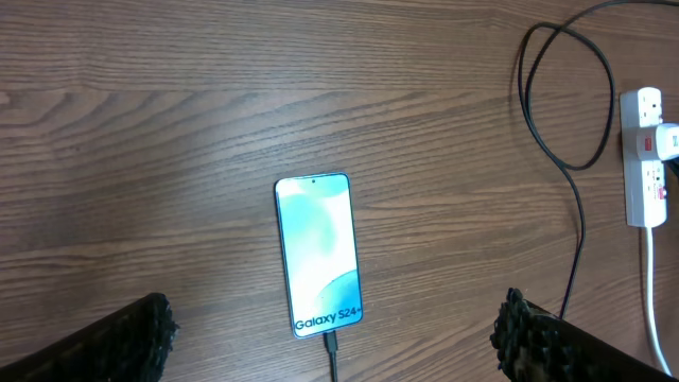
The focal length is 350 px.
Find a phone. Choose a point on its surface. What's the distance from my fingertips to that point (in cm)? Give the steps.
Where the fingertips would meet: pixel (336, 313), depth ~ 9.5 cm
Phone: pixel (312, 196), depth ~ 33.8 cm
Ahead = object depth - fingertip depth = 33.8 - 9.5 = 24.3 cm
Right of the fingertips ~ -2.6 cm
Down from the fingertips ~ -2.9 cm
Total distance = sqrt(ahead**2 + right**2 + down**2) = sqrt(24.3**2 + (-2.6)**2 + (-2.9)**2) = 24.6 cm
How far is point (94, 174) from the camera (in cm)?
28.0
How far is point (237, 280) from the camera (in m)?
0.323
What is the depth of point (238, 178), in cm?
32.0
